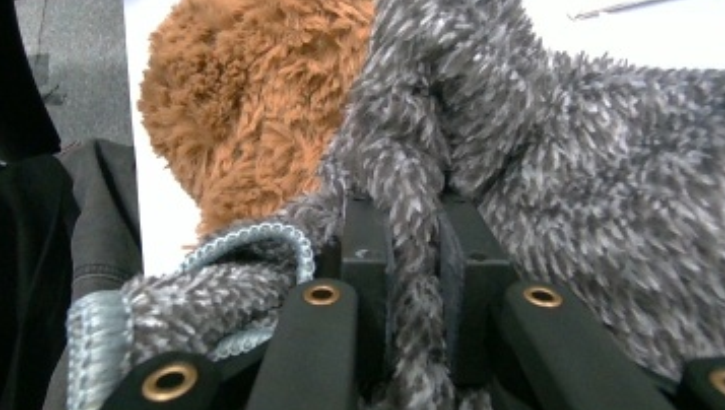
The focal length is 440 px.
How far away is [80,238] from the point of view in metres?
0.316

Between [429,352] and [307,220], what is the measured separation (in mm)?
40

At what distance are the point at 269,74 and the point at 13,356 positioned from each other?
0.242 metres

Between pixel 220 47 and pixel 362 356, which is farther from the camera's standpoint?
pixel 220 47

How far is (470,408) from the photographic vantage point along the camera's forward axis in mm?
84

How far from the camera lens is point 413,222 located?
9.1 cm

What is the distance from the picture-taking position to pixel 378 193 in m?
0.095

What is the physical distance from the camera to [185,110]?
16.5cm

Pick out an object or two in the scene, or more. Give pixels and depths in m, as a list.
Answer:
- grey fuzzy garment (583, 181): 0.102 m

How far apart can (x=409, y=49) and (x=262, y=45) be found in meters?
0.082

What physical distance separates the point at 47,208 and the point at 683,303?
0.388m

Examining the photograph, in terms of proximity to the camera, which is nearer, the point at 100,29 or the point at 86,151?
the point at 86,151

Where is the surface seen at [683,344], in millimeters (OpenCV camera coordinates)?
(64, 28, 89)

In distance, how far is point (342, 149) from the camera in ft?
0.358

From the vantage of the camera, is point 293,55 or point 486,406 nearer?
point 486,406

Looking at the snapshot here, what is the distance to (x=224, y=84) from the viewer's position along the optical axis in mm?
160

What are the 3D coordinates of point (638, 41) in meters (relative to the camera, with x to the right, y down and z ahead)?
(0.193, -0.114, 0.304)

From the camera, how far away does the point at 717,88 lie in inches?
3.84
